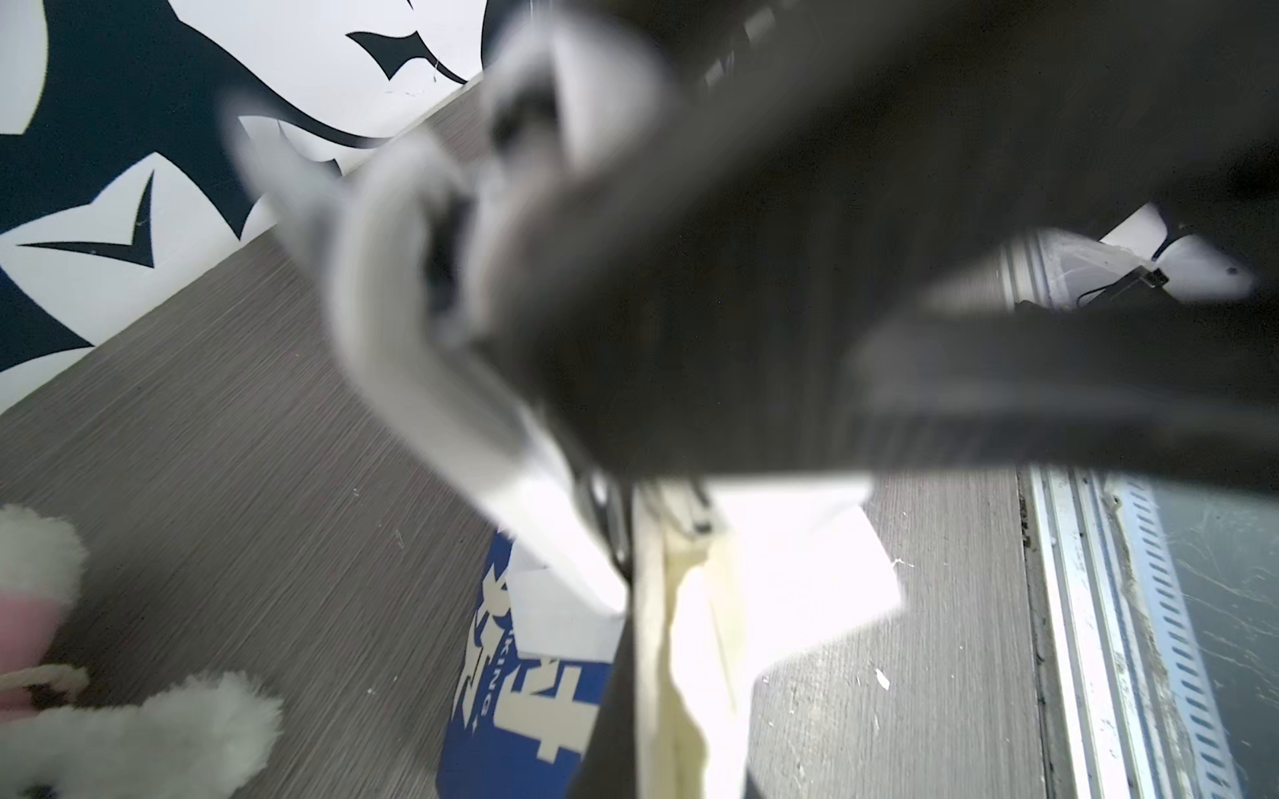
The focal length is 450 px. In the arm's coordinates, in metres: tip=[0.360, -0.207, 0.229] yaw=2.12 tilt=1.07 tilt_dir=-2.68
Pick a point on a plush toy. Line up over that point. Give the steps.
Plush toy: pixel (184, 744)
Going straight down, the gripper lands at: (596, 680)
Error right in the image ≈ -0.182 m
Error up in the image ≈ -0.025 m
Image right, in the arm's axes = (cos(yaw), sin(yaw)) = (cos(2.12), sin(2.12)) = (-0.522, 0.853)
Image up, in the arm's axes = (-sin(yaw), cos(yaw)) = (-0.853, -0.522)
Move = error right × image right + error up × image up = -0.182 × (-0.522, 0.853) + (-0.025) × (-0.853, -0.522) = (0.116, -0.142) m
Goal = tip + move = (0.360, -0.207) + (0.116, -0.142) = (0.476, -0.349) m
Distance to move = √(0.116² + (-0.142)²) = 0.183 m
Lined up to begin with (within 0.02 m)? 0.183 ≥ 0.02, so no
